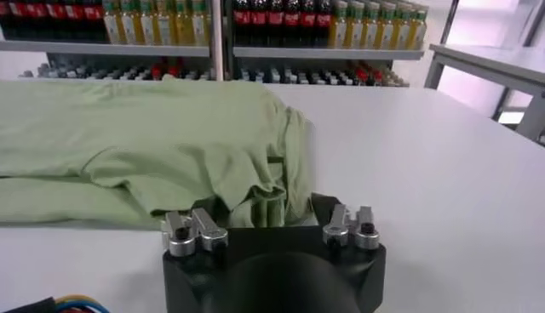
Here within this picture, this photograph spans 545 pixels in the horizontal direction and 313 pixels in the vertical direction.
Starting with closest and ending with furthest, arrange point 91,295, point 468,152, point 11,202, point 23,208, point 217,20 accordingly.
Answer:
point 91,295
point 23,208
point 11,202
point 468,152
point 217,20

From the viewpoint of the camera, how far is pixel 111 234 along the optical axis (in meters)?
0.198

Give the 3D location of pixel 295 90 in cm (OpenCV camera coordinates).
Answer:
(3.6, -12.2, 49.8)

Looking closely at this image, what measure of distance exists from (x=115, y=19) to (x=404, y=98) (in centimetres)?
121.2

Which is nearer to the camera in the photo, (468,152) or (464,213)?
(464,213)

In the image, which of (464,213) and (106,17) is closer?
(464,213)

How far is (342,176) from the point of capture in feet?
0.894

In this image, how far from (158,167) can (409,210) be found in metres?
0.215

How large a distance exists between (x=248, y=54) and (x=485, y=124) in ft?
3.347

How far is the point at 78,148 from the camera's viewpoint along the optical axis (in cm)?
29.1

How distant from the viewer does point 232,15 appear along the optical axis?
1181mm

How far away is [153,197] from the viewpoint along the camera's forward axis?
249 mm

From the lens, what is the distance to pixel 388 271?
7.09 inches

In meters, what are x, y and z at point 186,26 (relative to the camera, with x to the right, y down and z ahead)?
(-0.380, -0.570, 1.202)

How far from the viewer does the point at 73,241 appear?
19.1 cm

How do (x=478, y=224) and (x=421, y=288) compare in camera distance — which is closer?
(x=421, y=288)

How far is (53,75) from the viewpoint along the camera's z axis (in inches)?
48.94

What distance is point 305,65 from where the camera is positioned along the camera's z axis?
5.041 ft

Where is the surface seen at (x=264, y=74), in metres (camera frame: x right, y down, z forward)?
(-0.057, -0.437, 1.443)

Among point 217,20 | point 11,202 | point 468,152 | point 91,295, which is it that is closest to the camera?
point 91,295

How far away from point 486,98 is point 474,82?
0.611 feet

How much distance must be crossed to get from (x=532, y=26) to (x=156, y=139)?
2532mm

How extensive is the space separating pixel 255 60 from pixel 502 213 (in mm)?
1384
